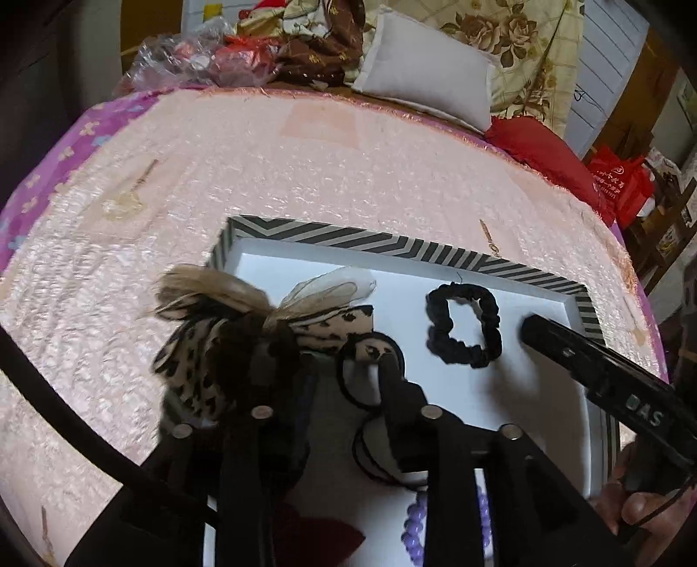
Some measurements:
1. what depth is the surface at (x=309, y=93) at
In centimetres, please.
38.5cm
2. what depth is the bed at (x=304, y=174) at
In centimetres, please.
24.9cm
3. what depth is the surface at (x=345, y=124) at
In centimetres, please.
33.0cm
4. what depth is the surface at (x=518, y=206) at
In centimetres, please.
31.8cm
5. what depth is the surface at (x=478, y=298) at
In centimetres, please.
18.1cm
